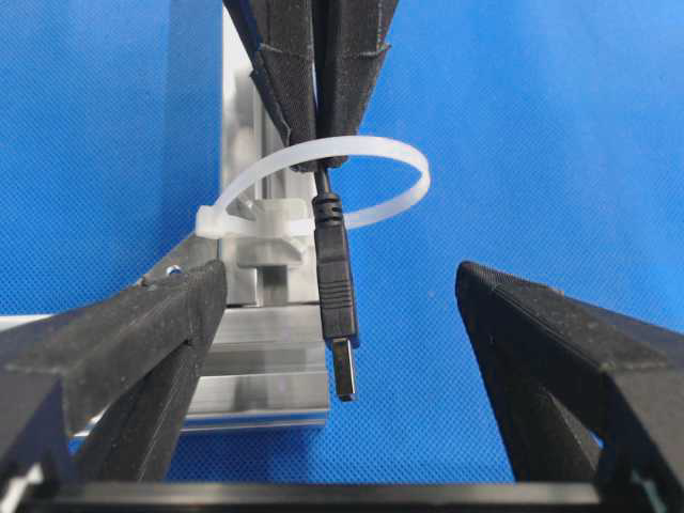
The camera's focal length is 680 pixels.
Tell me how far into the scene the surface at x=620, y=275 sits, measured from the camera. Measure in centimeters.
22.5 centimeters
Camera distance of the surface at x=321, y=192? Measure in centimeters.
16.5 centimeters
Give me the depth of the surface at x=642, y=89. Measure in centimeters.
25.7 centimeters
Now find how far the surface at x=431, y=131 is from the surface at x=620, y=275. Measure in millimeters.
81 millimeters
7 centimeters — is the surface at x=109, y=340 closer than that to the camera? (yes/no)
no
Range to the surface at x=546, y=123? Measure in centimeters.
24.8 centimeters
